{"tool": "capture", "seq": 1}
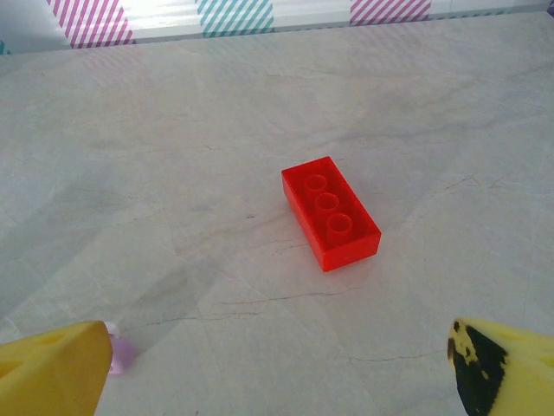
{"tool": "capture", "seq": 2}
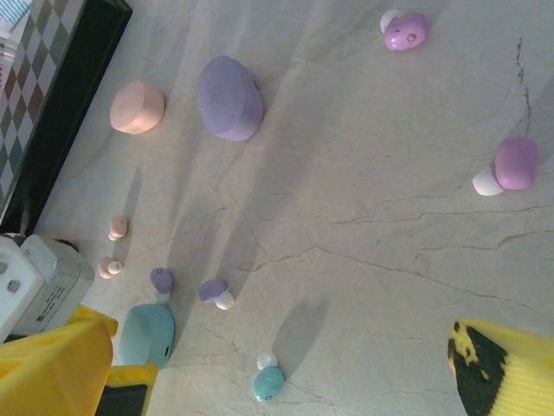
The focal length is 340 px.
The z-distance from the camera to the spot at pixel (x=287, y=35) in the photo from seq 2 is 0.231 meters.
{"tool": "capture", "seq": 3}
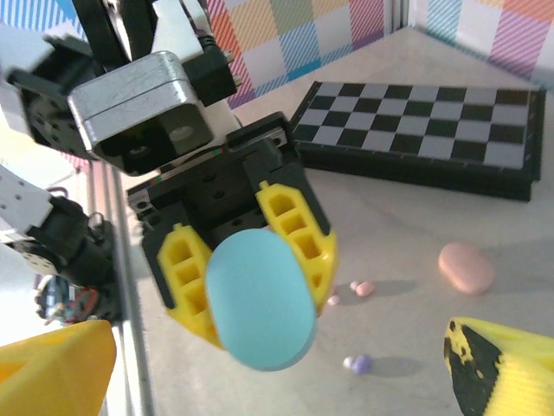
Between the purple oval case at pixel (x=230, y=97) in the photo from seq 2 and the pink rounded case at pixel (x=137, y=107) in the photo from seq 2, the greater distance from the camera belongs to the pink rounded case.
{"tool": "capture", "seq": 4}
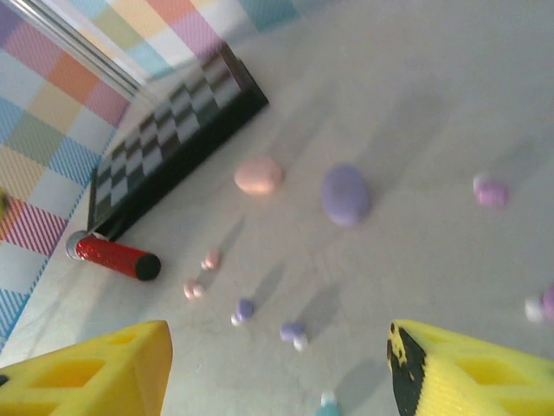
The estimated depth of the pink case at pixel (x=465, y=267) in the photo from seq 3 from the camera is 0.370 meters.
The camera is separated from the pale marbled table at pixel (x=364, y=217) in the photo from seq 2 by 0.185 meters.
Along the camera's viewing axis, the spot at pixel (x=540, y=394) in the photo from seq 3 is 0.061 meters out.
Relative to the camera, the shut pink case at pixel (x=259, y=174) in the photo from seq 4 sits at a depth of 0.395 meters.
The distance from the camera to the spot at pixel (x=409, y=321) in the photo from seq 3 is 0.374 meters.
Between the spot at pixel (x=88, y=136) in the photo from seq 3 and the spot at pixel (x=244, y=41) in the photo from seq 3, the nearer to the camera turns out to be the spot at pixel (x=88, y=136) in the photo from seq 3.
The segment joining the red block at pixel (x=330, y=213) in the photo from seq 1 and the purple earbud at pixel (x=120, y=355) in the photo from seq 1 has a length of 0.123 meters.
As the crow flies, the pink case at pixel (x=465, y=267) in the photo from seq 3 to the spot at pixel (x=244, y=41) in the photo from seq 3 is 0.595 meters.
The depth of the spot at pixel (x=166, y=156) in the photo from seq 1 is 0.263 meters.
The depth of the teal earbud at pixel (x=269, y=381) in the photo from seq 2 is 0.198 meters.
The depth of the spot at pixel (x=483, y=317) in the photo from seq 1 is 0.163 meters.
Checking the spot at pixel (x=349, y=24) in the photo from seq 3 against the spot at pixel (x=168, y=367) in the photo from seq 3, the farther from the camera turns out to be the spot at pixel (x=349, y=24) in the photo from seq 3.
